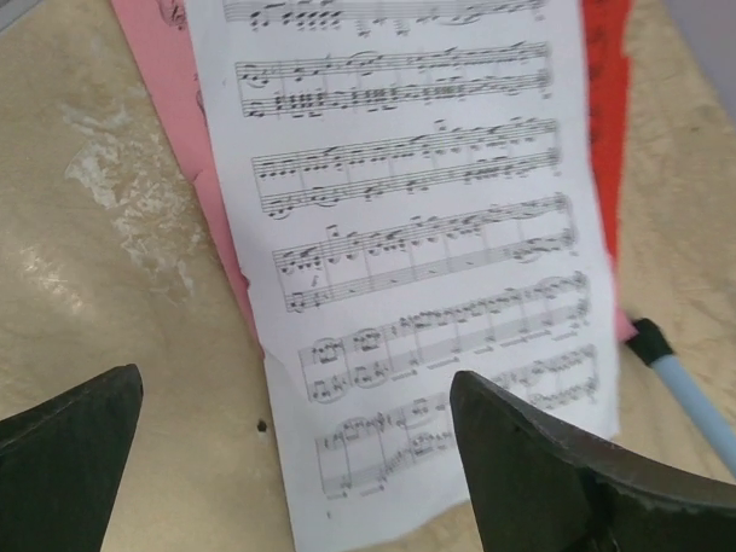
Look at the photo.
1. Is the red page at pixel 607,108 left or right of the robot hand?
Right
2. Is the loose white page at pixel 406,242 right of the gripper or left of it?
Right
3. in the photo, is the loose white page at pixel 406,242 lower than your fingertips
No
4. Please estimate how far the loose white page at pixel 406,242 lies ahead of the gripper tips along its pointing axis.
10.9 cm
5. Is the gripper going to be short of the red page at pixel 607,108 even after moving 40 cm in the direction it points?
No
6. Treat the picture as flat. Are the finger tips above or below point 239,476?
Above
